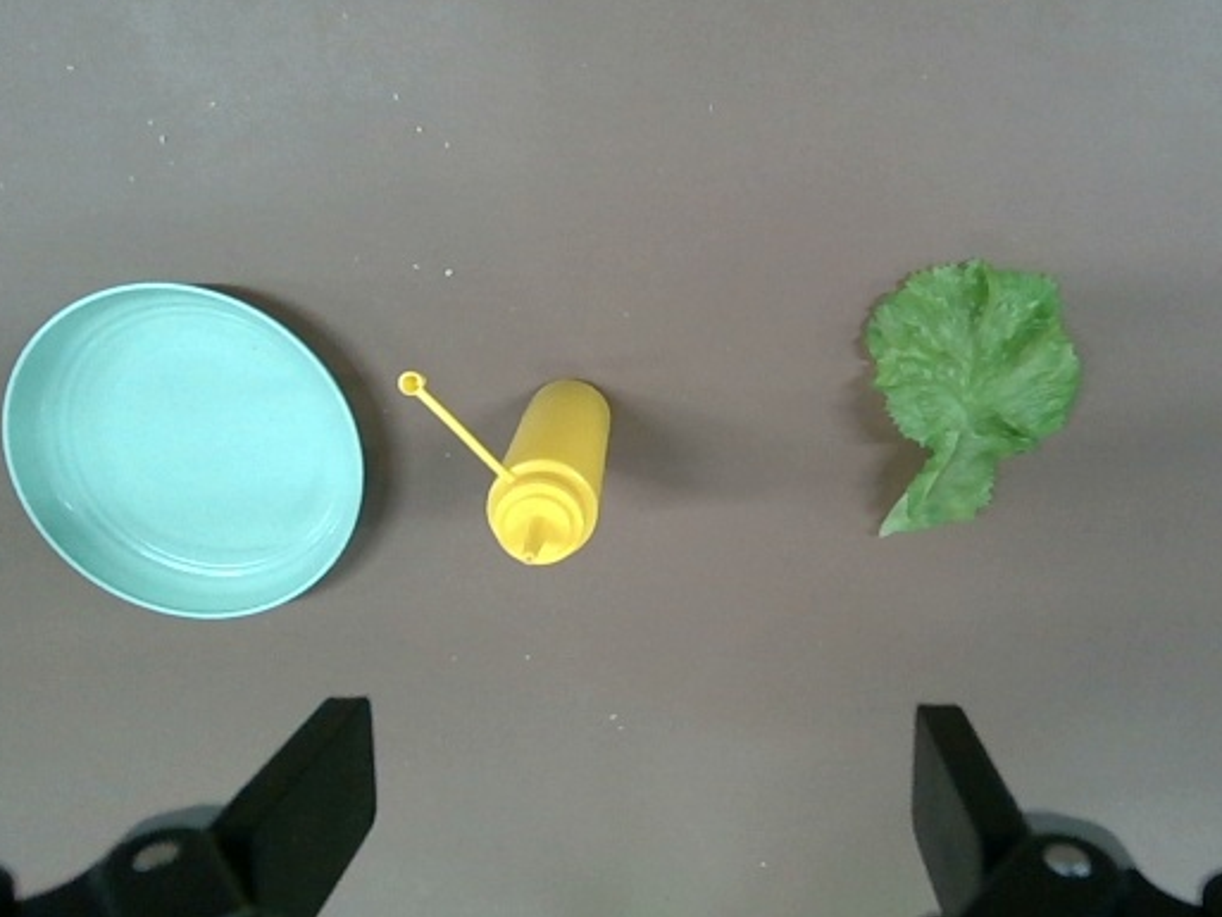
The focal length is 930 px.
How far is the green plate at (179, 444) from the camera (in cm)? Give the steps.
Real span ~ 19.8 cm
Edge pixels: (51, 319), (312, 580)
Apparent span = sqrt((312 - 51)**2 + (580 - 319)**2) = 369 px
Distance from the camera = focal length * real span / apparent span = 930 * 19.8 / 369 = 49.9 cm
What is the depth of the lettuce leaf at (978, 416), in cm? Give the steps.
Real span ~ 14.1 cm
Edge pixels: (965, 263), (986, 503)
Apparent span = sqrt((986 - 965)**2 + (503 - 263)**2) = 241 px
Distance from the camera = focal length * real span / apparent span = 930 * 14.1 / 241 = 54.4 cm
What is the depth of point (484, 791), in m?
0.602
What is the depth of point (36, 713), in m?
0.585
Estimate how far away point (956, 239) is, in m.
0.507
